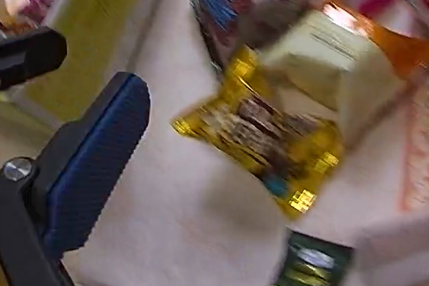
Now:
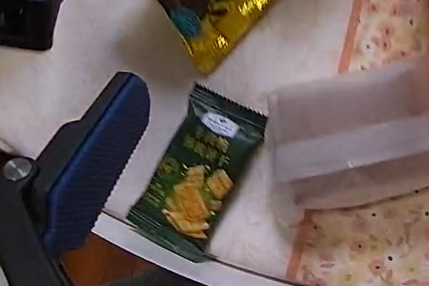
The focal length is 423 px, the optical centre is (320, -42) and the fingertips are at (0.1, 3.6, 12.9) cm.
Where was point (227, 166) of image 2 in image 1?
out of view
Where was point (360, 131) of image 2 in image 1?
out of view
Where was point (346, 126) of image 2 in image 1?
[419, 249]
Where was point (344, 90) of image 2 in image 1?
[414, 224]
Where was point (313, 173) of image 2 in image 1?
[401, 285]
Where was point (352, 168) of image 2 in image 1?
[427, 277]
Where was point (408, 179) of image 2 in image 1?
out of view
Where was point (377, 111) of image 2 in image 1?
out of view
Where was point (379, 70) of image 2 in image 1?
out of view
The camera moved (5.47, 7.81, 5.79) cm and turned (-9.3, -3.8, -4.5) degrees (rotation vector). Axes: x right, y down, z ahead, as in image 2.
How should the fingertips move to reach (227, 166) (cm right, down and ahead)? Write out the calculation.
Same point in image 1: out of view, so can't triangulate
Estimated depth: about 20.3 cm
Right of the camera: about -5.0 cm
Down from the camera: about 11.2 cm
From the fingertips = (right, down, depth) - fingertips = (-5.0, 11.2, 20.3) - (0.1, 3.6, 12.9) = (-5.1, 7.6, 7.4) cm
Between the fingers? no
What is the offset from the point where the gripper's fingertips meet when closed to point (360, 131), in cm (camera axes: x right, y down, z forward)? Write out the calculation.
Same point in image 1: out of view, so can't triangulate
Estimated depth: about 18.6 cm
Right of the camera: about 1.9 cm
Down from the camera: about 8.1 cm
From the fingertips = (right, down, depth) - fingertips = (1.9, 8.1, 18.6) - (0.1, 3.6, 12.9) = (1.8, 4.5, 5.7) cm
Between the fingers? no
